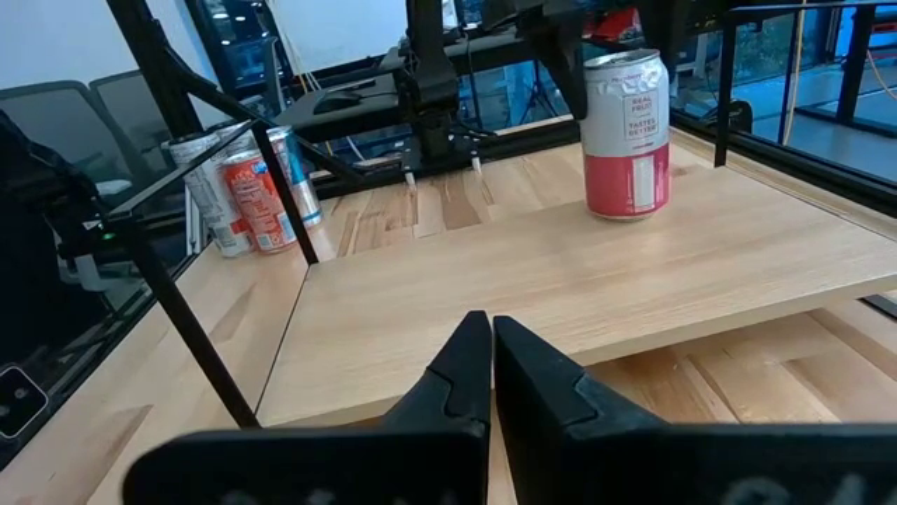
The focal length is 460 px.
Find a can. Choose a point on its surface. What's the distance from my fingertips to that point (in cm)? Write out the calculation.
Where the fingertips would meet: at (502, 330), depth ≈ 10.9 cm
Can: at (624, 126), depth ≈ 33.0 cm
Ahead = object depth − fingertip depth = 33.0 − 10.9 = 22.1 cm
Right of the fingertips ≈ 11.0 cm
Down from the fingertips ≈ -11.0 cm
Distance = √(ahead² + right² + down²) = √(22.1² + 11.0² + (-11.0)²) = 27.0 cm
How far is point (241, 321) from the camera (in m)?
0.449
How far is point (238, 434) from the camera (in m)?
0.035
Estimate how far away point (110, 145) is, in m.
1.886
